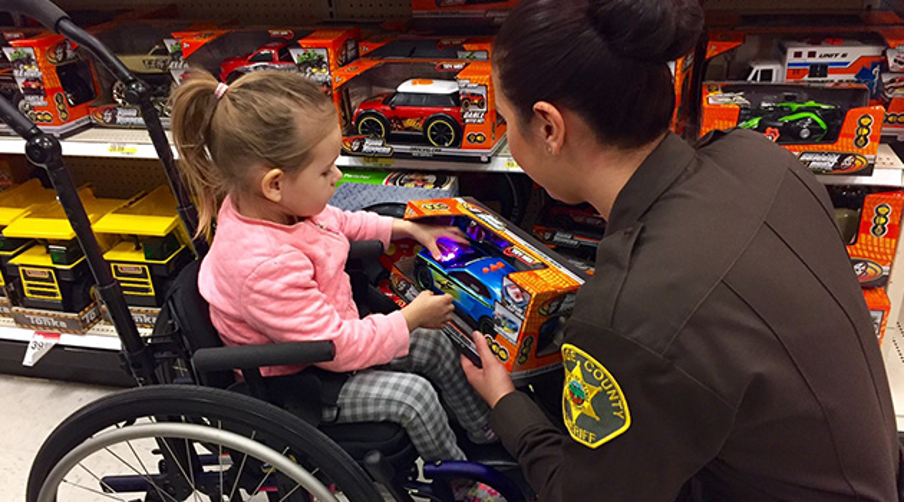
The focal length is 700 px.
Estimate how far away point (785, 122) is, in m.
1.522
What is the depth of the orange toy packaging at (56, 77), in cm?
194.1
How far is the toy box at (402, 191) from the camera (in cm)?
171.6
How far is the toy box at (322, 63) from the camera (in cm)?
169.9
